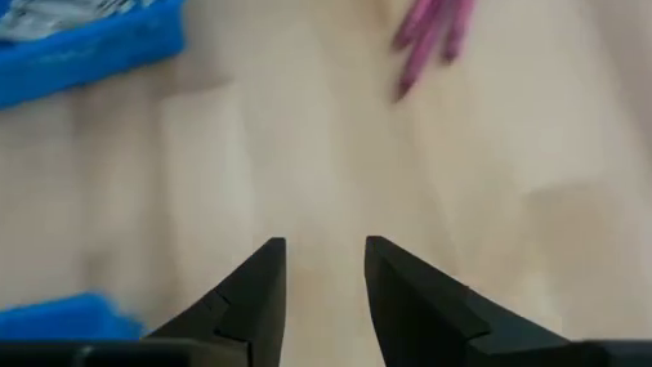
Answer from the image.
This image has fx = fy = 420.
(1) Could you check which is nearer to the camera, the spot at pixel (510, 5) or the spot at pixel (141, 242)?
a) the spot at pixel (141, 242) b) the spot at pixel (510, 5)
Solution: a) the spot at pixel (141, 242)
(2) I'd like the distance from the camera to the spot at pixel (516, 89).
a) 23.3 cm b) 14.1 cm
Solution: a) 23.3 cm
(3) What's the camera depth reading for the spot at pixel (344, 44)?
a) 37.2 cm b) 23.4 cm
Solution: b) 23.4 cm
